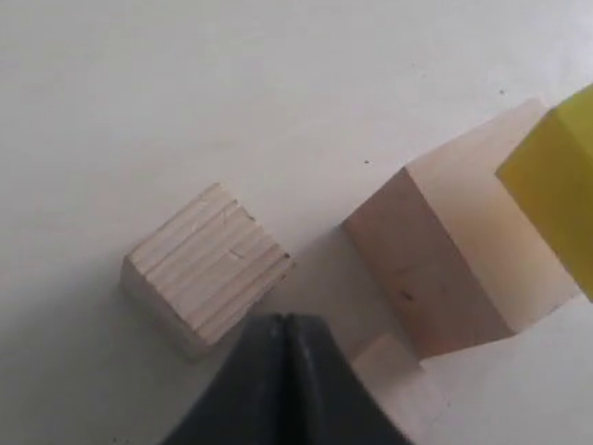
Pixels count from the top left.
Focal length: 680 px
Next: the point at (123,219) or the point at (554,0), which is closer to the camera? The point at (123,219)
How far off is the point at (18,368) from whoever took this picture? 285 mm
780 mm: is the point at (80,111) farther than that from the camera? Nope
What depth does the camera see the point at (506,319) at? 269 mm
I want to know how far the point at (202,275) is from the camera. 267 mm
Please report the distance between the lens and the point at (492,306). 272 mm
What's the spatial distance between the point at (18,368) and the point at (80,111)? 122 mm
